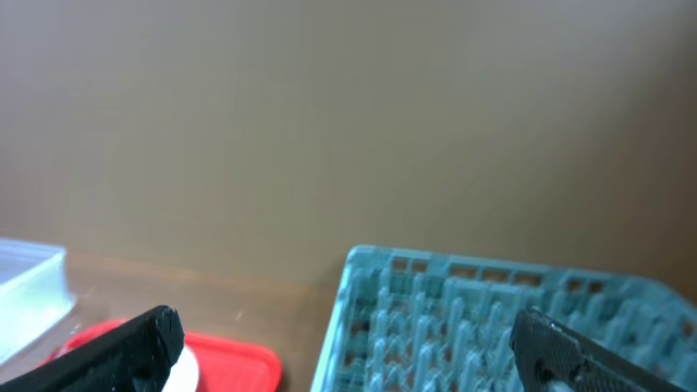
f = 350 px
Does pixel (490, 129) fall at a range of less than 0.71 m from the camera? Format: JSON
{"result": true}

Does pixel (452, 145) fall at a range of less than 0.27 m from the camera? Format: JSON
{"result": false}

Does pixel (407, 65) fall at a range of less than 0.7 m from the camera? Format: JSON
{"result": true}

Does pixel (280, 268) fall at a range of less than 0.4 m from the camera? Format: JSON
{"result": false}

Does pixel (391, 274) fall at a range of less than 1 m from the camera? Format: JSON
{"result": true}

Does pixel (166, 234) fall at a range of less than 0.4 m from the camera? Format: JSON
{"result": false}

